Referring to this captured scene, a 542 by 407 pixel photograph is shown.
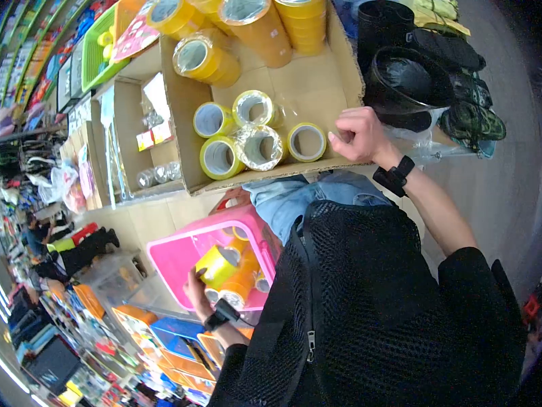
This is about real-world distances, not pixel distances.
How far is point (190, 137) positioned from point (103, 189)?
53.6 cm

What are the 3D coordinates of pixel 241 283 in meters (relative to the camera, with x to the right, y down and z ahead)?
(-0.117, 0.326, 0.810)

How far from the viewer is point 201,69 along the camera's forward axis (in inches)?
14.16

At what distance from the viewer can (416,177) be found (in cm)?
26.7

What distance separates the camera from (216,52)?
1.183 feet

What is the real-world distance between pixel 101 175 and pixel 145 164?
264mm

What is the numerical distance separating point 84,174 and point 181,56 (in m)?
0.63

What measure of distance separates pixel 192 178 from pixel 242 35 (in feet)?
1.08

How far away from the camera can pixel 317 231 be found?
1.055 ft

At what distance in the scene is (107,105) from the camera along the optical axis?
57.3 cm

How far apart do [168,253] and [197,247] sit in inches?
7.12

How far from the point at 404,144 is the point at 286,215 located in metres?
0.38

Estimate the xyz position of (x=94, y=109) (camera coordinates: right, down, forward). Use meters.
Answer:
(-0.698, -0.381, 0.547)

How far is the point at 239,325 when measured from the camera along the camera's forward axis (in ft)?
1.50

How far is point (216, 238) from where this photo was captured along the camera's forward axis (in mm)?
979

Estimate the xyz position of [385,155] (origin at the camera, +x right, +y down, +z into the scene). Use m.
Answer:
(0.181, -0.074, 0.288)

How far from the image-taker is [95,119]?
56.5 centimetres

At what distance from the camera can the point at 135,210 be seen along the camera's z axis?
1658 mm
